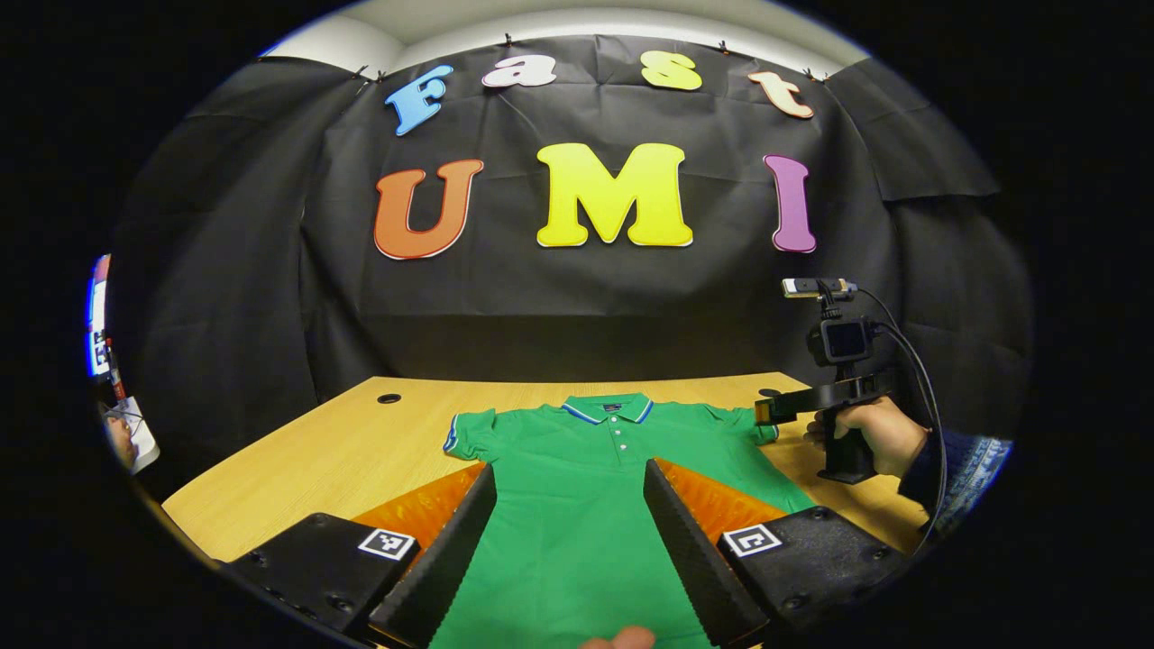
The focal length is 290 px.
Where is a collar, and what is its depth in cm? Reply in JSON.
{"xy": [582, 406], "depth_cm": 47.7}
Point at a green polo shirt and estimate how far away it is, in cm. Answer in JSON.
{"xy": [582, 515], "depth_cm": 23.3}
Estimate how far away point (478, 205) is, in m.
0.560
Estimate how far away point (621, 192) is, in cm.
54.5
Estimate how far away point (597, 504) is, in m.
0.249
